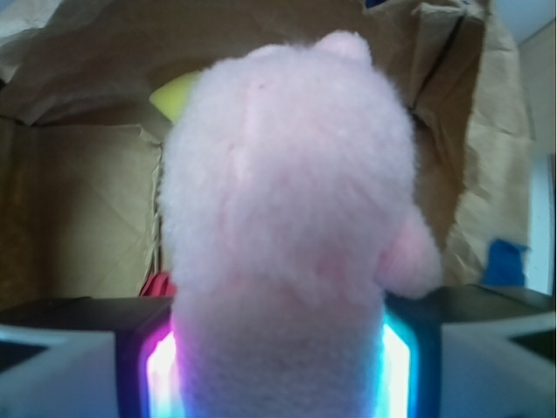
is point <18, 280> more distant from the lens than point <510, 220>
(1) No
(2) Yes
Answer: 2
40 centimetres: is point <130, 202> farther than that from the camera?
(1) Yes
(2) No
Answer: 2
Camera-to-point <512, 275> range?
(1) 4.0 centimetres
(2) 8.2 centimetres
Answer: 2
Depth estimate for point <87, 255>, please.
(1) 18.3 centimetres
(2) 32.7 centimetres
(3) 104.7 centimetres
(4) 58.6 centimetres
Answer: 1
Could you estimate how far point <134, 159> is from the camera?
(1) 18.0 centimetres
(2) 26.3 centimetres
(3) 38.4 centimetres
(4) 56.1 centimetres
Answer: 1
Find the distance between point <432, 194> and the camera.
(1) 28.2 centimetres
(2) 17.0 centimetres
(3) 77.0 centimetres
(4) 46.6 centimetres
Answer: 2
